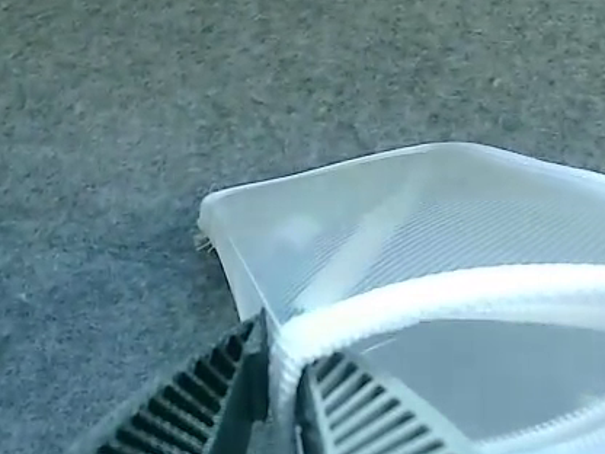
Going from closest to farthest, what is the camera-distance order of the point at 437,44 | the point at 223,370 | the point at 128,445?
1. the point at 128,445
2. the point at 223,370
3. the point at 437,44

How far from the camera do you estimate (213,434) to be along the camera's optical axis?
10.0cm

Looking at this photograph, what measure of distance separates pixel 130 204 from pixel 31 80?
104 millimetres

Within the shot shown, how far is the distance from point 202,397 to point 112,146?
0.249 m

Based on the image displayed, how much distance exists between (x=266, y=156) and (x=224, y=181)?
0.025 metres

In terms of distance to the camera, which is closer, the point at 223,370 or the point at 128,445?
the point at 128,445

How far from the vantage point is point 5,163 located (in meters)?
0.334

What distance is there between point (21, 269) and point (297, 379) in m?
0.227

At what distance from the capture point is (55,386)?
275mm

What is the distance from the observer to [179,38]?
368 mm

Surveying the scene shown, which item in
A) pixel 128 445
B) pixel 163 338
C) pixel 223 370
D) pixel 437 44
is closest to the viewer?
pixel 128 445

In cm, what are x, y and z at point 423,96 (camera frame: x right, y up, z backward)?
(6.2, 6.6, -33.7)

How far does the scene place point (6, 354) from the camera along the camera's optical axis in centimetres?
28.3

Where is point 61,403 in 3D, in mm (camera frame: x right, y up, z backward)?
(-100, -73, -271)

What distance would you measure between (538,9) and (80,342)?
0.290 m

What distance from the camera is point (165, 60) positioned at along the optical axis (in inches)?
14.20

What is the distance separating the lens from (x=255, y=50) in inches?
14.16

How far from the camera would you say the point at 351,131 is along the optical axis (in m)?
0.329

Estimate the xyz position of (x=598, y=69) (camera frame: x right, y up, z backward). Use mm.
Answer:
(150, 80, -338)

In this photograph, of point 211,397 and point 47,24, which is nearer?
point 211,397

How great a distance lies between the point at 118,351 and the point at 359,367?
0.191m

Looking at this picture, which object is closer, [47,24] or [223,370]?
[223,370]

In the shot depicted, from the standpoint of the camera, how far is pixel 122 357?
279mm
